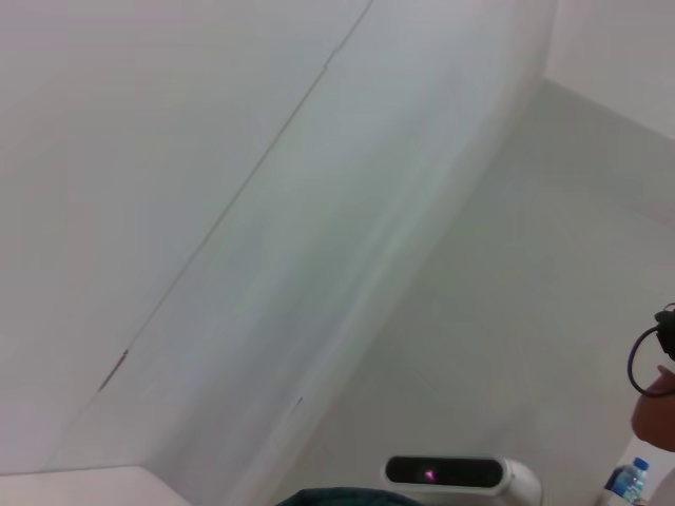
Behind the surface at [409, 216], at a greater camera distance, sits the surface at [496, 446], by 0.30 m.
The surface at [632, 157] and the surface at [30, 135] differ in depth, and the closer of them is the surface at [30, 135].
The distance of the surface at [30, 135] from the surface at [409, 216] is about 0.95 m.
